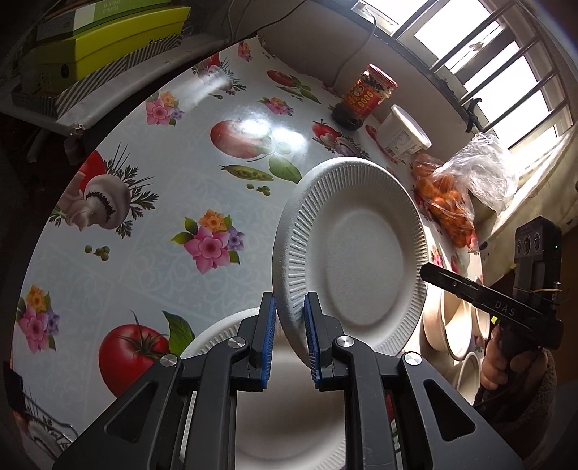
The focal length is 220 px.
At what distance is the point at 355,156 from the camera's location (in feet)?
1.125

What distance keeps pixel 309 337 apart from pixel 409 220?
0.519 feet

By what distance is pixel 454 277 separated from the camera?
16.2 cm

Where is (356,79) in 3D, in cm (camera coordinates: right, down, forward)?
(18.1, -43.2, 45.2)

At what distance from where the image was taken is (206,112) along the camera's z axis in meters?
0.235

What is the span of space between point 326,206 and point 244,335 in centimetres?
9.9

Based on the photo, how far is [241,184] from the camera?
216 mm

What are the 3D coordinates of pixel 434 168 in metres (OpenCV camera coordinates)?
(0.334, -0.168, 0.404)

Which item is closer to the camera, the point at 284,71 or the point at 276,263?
the point at 276,263

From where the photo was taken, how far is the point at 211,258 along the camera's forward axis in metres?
0.175

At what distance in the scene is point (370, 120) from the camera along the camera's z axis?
1.553ft

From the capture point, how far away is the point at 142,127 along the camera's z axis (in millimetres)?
177

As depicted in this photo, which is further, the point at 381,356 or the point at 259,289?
the point at 259,289

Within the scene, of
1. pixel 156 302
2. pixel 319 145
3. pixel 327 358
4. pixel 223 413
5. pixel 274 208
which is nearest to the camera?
pixel 223 413

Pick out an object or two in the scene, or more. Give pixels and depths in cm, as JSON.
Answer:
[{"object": "white paper plate", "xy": [355, 249], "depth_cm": 16.2}]

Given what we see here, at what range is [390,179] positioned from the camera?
176 mm

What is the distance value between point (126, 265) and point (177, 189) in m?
0.083

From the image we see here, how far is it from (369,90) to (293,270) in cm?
35.7
